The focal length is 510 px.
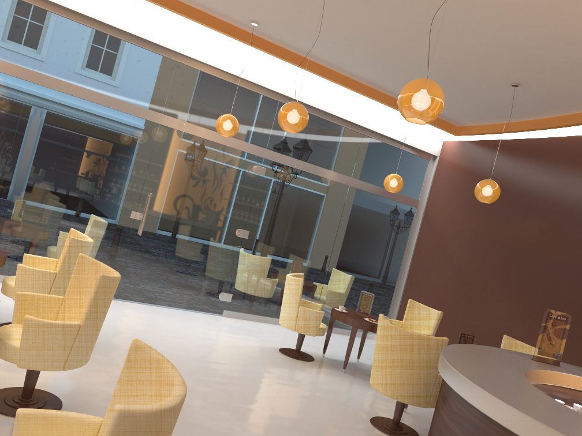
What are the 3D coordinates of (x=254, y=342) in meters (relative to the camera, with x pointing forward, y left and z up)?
(6.74, 0.47, -1.64)

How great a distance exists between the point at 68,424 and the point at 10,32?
5.64 metres

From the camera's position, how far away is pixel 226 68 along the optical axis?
23.9 ft

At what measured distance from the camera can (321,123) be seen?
8.20m

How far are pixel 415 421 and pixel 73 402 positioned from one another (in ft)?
11.0

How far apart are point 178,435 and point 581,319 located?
5069 millimetres

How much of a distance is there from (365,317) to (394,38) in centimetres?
353

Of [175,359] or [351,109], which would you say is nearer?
[175,359]

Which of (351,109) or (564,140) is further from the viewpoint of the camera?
(351,109)

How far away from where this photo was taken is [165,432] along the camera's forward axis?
1652 millimetres

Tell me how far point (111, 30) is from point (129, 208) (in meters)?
2.32

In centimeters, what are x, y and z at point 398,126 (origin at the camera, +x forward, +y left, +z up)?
(881, -184, 158)

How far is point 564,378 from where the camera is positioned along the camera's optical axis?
3737mm

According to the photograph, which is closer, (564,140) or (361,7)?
(361,7)

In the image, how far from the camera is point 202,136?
7327 mm

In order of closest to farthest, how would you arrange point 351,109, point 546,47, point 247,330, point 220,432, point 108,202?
1. point 220,432
2. point 546,47
3. point 108,202
4. point 247,330
5. point 351,109

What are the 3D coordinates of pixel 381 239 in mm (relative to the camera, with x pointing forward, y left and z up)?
(9040, -1595, -382)

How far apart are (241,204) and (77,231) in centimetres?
290

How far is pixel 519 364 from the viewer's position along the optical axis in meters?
3.60

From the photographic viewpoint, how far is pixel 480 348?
388 cm

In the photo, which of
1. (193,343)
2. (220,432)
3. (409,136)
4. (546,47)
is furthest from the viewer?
(409,136)

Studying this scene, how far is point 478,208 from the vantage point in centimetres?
825

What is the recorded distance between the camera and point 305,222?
8.29 m
